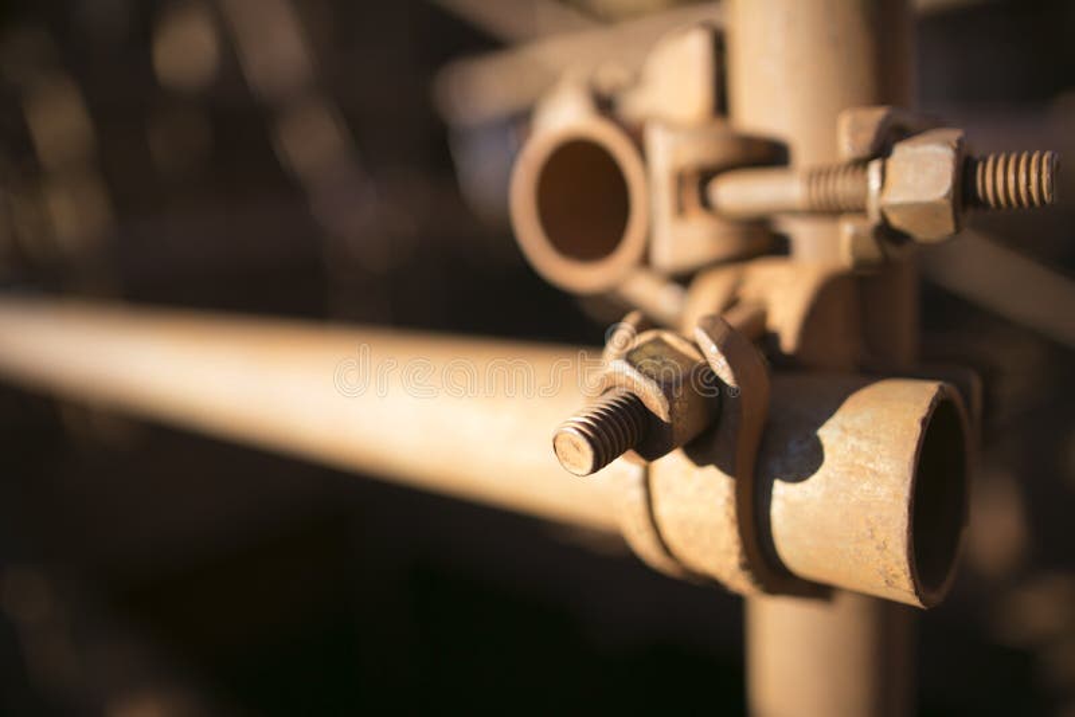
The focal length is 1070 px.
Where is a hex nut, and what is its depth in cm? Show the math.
Pixel: (665, 388)
Edges: (644, 332), (687, 442)
Span in pixels = √((687 - 644)² + (442 - 332)²) = 118 px
Real span ≈ 2.3 cm
Depth = focal length · real span / span in pixels = 1070 · 2.3 / 118 = 20.9 cm
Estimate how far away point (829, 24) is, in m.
0.239
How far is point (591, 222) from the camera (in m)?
0.310
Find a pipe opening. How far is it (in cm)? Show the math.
Pixel: (939, 498)
Edges: (933, 594), (946, 399)
Span in pixels = √((946 - 933)² + (594 - 399)²) = 195 px
Real span ≈ 4.2 cm
Depth = focal length · real span / span in pixels = 1070 · 4.2 / 195 = 23.0 cm
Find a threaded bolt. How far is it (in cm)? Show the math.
Pixel: (601, 433)
Edges: (561, 461), (642, 404)
Span in pixels = √((642 - 561)² + (461 - 404)²) = 99 px
Real span ≈ 1.8 cm
Depth = focal length · real span / span in pixels = 1070 · 1.8 / 99 = 19.5 cm
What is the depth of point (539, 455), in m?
0.253
